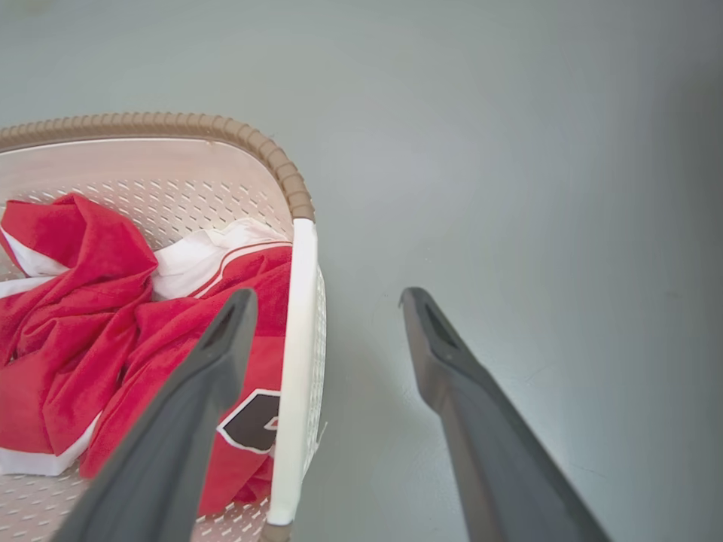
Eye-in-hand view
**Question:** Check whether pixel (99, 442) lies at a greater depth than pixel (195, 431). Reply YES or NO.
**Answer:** YES.

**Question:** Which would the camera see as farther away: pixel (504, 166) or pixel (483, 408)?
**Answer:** The farther one is pixel (504, 166).

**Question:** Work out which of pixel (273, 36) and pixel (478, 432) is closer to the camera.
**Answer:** pixel (478, 432)

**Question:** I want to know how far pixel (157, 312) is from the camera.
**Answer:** Looks like 25.0 cm.

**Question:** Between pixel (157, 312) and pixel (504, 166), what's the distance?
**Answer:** Around 28.7 cm.

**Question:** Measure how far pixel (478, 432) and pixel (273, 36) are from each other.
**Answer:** Looks like 42.5 cm.

